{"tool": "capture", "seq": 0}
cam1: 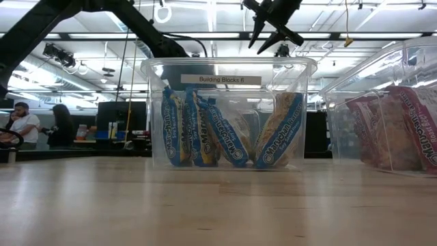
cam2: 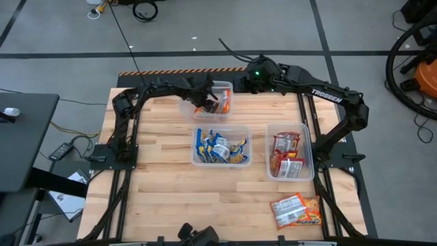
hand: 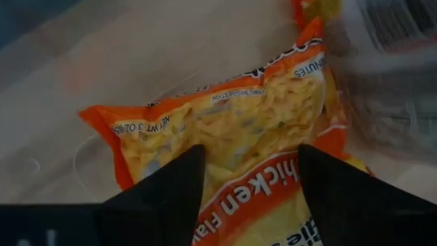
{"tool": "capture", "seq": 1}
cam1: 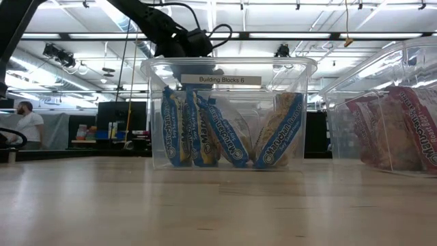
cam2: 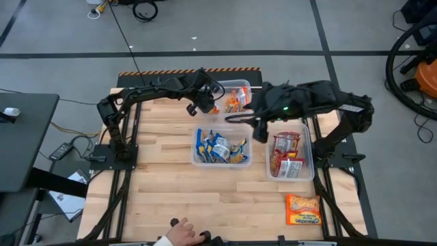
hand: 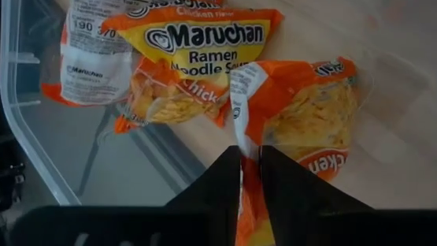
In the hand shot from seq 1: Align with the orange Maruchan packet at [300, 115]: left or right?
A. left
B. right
B

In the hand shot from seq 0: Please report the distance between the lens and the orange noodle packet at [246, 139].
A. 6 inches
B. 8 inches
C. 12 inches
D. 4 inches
D

